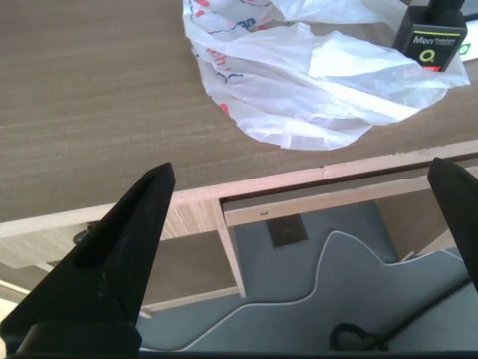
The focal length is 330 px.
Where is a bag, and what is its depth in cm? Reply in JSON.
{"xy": [306, 83], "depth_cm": 34.0}
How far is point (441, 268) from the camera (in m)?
1.059
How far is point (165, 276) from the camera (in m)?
0.853
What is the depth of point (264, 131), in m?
0.347
